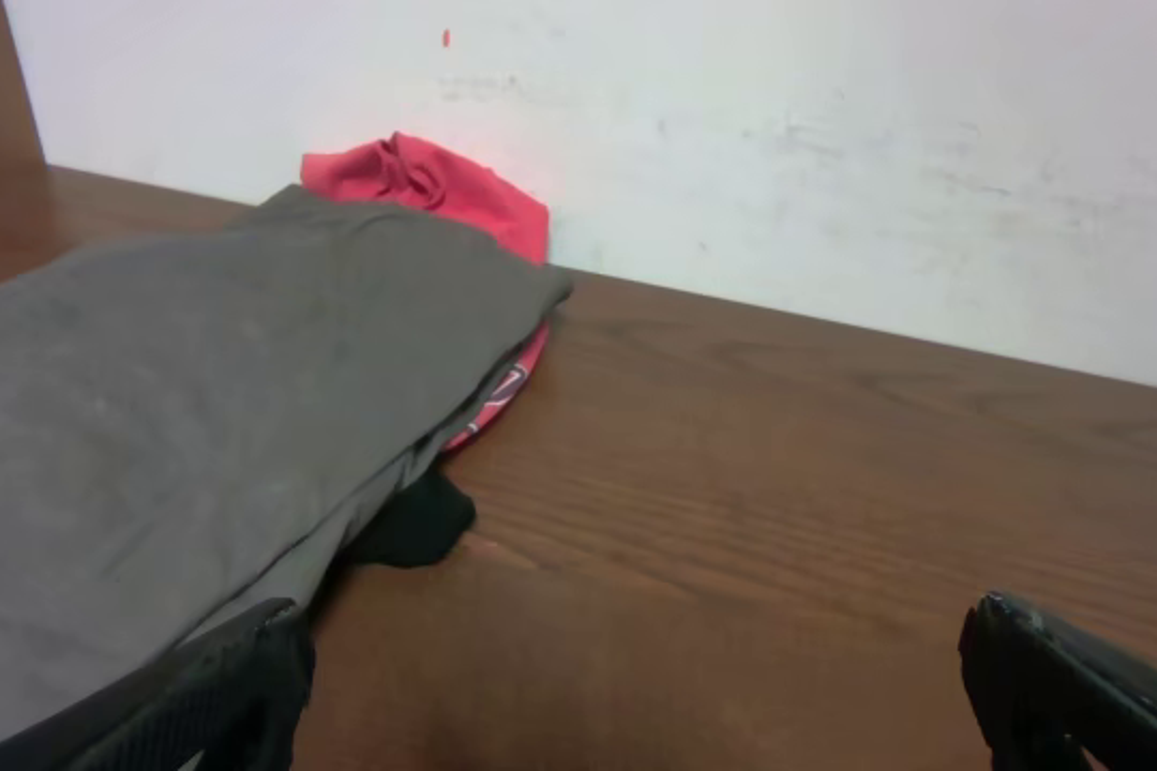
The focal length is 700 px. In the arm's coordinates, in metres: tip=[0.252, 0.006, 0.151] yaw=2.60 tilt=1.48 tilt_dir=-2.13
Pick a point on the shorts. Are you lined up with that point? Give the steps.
Shorts: pixel (142, 407)
Where the gripper would land if lowered straight down: below the picture
Error right in the picture: about -0.203 m
Error up in the picture: about 0.199 m
Picture right, in the arm's axes = (cos(yaw), sin(yaw)) = (cos(2.60), sin(2.60)) = (-0.857, 0.516)
Picture up, in the arm's axes = (-sin(yaw), cos(yaw)) = (-0.516, -0.857)
Move = error right * picture right + error up * picture up = -0.203 * (-0.857, 0.516) + 0.199 * (-0.516, -0.857) = (0.071, -0.275) m
New position = tip + move = (0.252, 0.006) + (0.071, -0.275) = (0.323, -0.269) m
Length of the move = sqrt(0.071^2 + (-0.275)^2) = 0.284 m
Lined up (within 0.02 m)? 0.284 >= 0.02, so no
